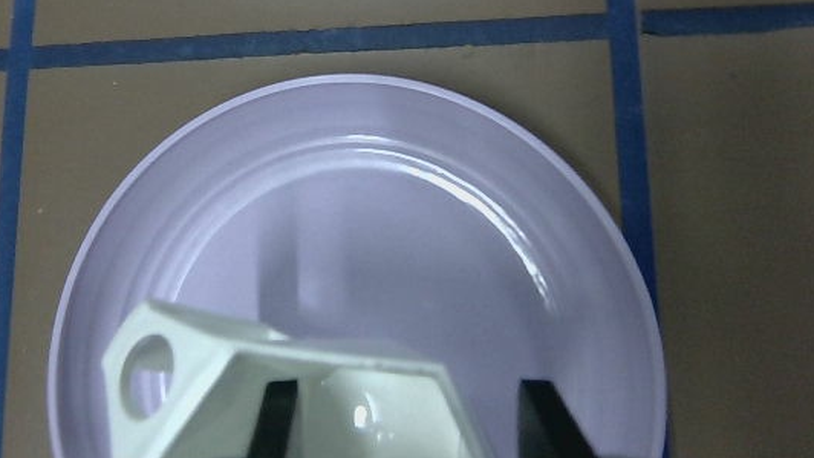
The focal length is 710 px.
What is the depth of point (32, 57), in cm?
28.9
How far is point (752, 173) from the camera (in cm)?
24.1
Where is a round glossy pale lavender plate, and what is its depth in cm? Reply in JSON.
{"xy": [349, 206], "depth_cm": 25.3}
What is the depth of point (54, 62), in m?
0.287
